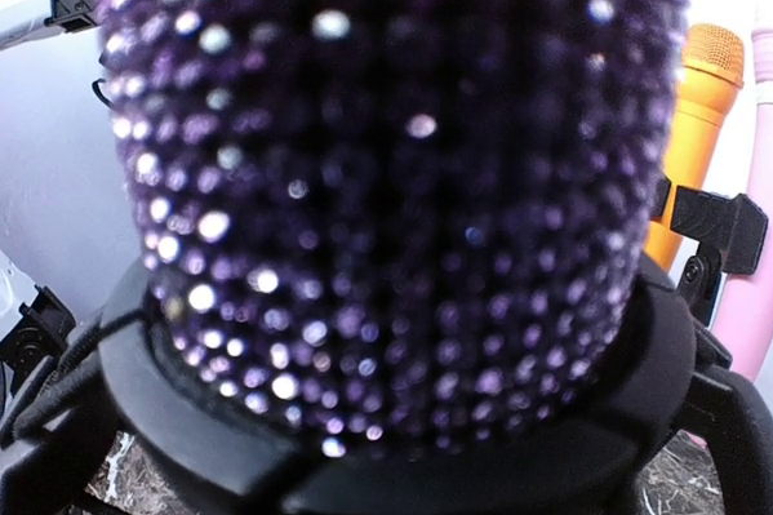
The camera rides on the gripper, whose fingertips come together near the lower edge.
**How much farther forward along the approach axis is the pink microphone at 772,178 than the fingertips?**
0.078 meters

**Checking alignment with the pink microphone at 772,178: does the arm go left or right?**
right

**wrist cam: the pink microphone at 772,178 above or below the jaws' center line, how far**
0.071 meters up

